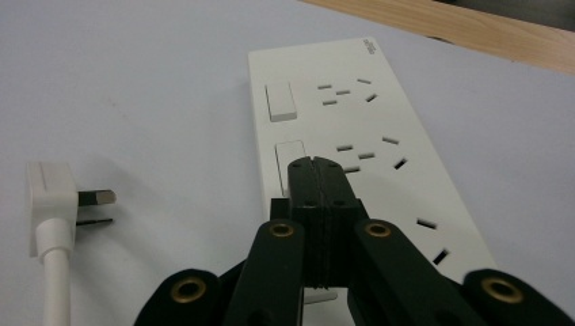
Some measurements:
Question: Is point x=473, y=179 nearer to the camera than point x=125, y=37, or the other way round?
Answer: point x=473, y=179

Question: Camera-wise, point x=61, y=78 or point x=540, y=151, which is closer?
Answer: point x=540, y=151

Question: Next, the distance between point x=125, y=37 and point x=473, y=179. Say it as you would aloud.
Answer: twenty-eight centimetres

Question: Estimate the distance between the camera and point x=228, y=15. Say it as you would aloud.
Answer: twenty-six centimetres

Question: How far does the camera sit from point x=246, y=254? Say it as you would aloud.
Answer: fourteen centimetres

